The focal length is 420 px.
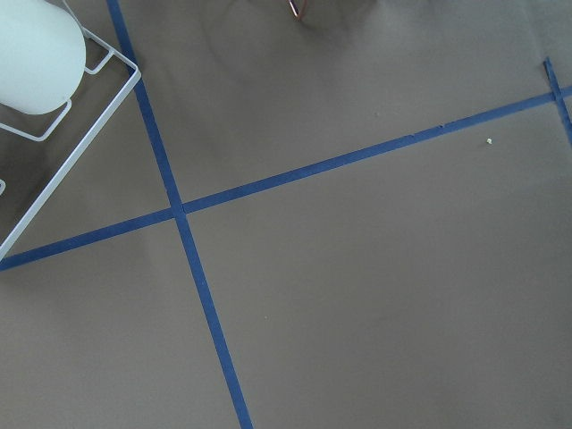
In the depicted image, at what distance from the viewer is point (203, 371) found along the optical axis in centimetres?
36.6

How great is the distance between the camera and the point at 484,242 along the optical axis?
40.9 cm

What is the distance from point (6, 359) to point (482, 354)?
427 mm

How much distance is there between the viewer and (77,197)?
1.188 feet

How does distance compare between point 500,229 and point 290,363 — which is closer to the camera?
point 290,363

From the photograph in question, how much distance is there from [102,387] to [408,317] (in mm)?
280

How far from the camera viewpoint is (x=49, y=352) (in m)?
0.350

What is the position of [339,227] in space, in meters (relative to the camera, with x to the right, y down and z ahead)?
(0.050, 0.010, 0.391)

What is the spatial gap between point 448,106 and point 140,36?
0.301 m

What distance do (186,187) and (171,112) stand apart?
0.070 m

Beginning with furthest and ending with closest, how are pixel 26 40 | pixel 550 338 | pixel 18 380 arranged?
pixel 550 338 > pixel 18 380 > pixel 26 40

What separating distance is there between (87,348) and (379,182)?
0.985ft

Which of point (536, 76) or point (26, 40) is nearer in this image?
point (26, 40)

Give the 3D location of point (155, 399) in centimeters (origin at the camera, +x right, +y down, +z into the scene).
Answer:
(-11.4, 15.8, 35.9)

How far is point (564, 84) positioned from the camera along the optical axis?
1.417ft

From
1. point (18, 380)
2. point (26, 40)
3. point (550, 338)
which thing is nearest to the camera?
point (26, 40)

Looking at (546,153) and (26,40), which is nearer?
(26,40)

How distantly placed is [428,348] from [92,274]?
313 mm

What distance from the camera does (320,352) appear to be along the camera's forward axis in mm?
381

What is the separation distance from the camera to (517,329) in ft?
1.336

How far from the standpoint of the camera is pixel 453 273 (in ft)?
1.320

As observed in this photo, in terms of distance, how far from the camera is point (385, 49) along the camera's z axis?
1.340 ft

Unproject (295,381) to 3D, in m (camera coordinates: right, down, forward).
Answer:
(0.008, 0.149, 0.376)
